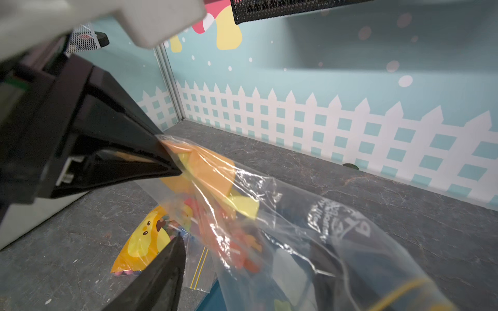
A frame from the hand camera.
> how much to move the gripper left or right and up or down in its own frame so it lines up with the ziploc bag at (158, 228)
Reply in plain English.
The gripper should go 163 mm to the left and 177 mm down.
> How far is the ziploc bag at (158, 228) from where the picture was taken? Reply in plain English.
Roughly 323 mm from the viewpoint.
